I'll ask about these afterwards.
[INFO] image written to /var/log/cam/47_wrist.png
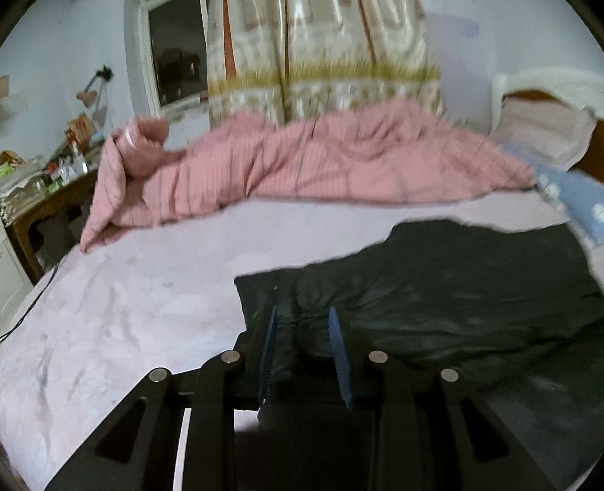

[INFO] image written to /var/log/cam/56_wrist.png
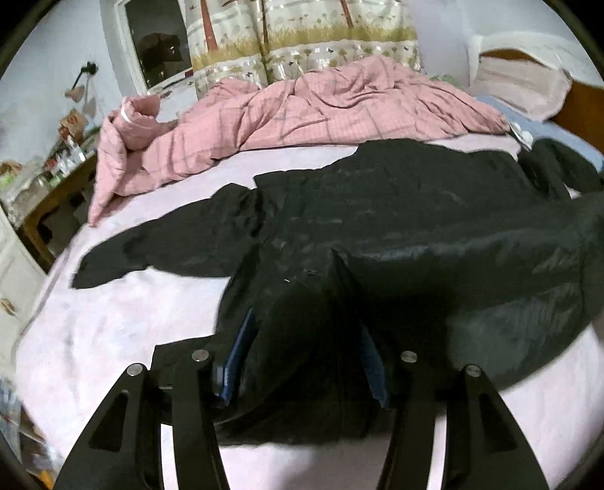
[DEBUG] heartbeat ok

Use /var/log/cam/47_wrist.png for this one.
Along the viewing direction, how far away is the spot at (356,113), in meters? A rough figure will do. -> Approx. 0.65 m.
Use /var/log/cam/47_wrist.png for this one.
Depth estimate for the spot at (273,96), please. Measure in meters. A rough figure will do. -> Approx. 0.95 m.
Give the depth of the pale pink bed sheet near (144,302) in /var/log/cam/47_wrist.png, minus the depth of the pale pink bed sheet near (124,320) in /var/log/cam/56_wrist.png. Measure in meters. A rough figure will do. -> 0.07 m.
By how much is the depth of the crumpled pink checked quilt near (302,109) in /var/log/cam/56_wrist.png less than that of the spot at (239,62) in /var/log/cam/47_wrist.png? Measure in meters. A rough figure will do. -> 0.32 m.
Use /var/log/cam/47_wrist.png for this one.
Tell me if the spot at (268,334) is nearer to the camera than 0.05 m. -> No.
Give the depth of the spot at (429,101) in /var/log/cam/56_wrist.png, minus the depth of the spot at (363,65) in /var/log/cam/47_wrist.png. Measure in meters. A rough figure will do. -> -0.39 m.
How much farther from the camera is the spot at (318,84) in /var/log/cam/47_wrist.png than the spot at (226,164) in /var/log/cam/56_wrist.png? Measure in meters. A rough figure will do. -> 0.38 m.
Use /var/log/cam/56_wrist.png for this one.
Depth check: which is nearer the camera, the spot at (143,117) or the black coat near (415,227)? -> The black coat near (415,227).
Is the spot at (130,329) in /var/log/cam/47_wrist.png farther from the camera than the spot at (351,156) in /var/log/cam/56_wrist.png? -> No.
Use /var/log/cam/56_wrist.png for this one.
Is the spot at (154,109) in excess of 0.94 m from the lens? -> No.
